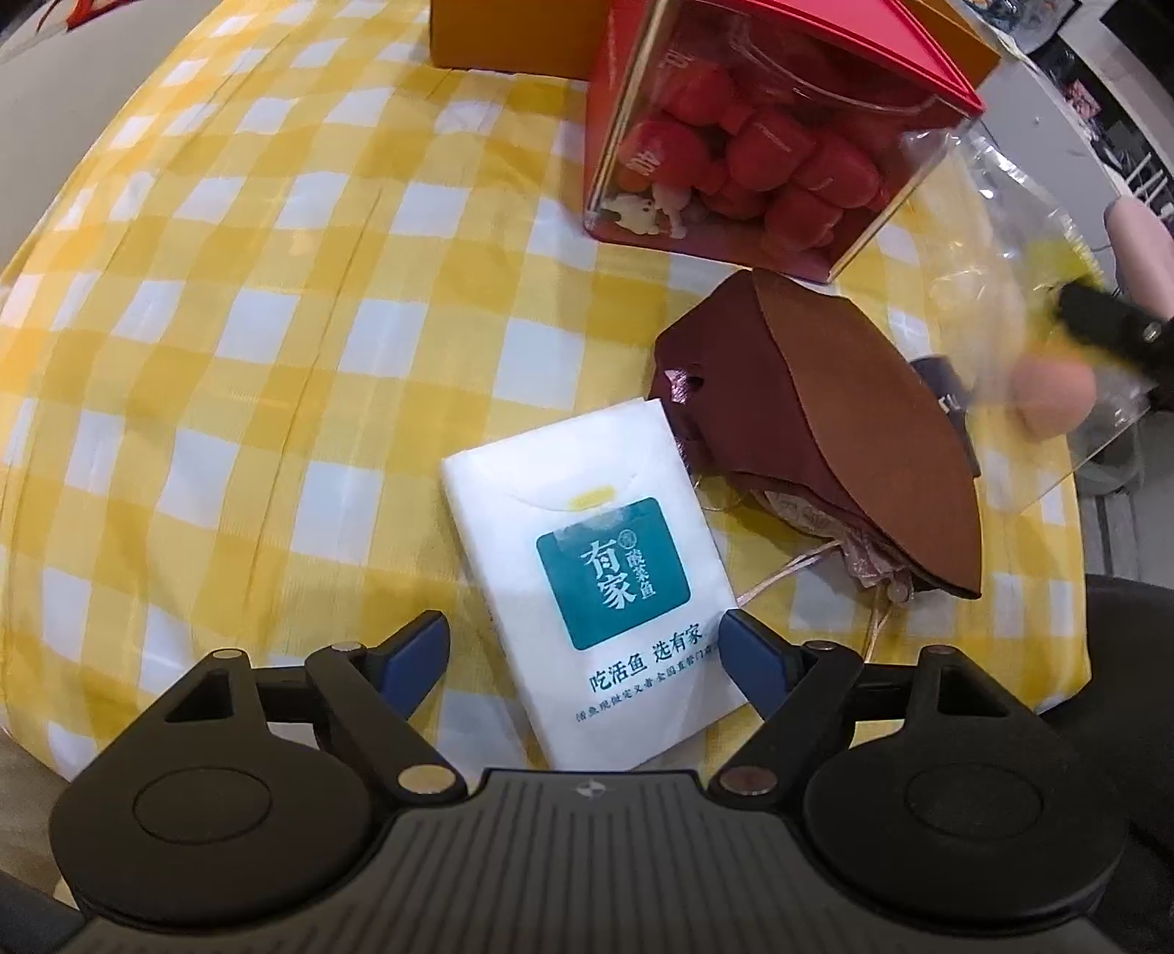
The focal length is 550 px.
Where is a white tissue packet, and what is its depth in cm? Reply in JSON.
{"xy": [580, 521], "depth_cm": 14.2}
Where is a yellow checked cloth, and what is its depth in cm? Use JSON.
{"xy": [320, 269], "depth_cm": 17.6}
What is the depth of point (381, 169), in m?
0.19
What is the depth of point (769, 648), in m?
0.11
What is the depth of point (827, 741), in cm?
6.8
